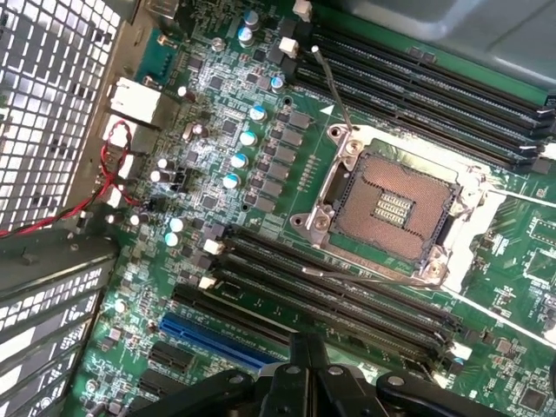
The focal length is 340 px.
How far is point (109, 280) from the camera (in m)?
0.217
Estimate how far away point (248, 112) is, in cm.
20.0
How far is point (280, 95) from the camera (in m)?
0.198
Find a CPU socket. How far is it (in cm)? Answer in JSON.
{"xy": [412, 203], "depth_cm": 19.6}
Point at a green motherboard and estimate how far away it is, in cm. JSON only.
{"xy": [512, 258], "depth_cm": 19.5}
